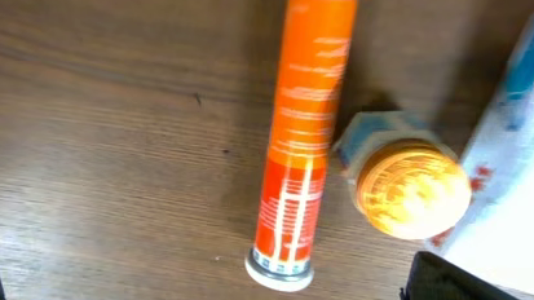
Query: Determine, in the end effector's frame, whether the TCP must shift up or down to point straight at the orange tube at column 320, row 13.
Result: up
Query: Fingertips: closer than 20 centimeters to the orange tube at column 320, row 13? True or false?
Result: true
